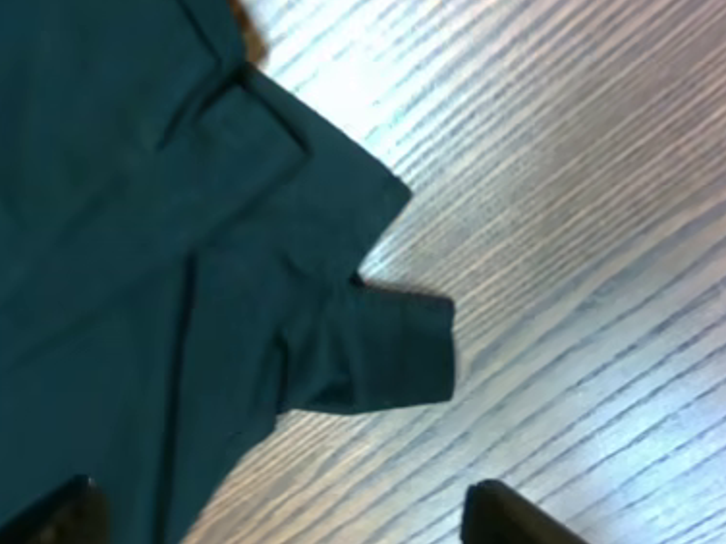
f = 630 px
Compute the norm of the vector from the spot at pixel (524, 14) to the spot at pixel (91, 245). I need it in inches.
7.5
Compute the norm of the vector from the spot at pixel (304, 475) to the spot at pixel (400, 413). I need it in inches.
2.1
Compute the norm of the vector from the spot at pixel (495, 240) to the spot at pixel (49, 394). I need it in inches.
8.3
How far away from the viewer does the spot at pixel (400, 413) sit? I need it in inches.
10.4
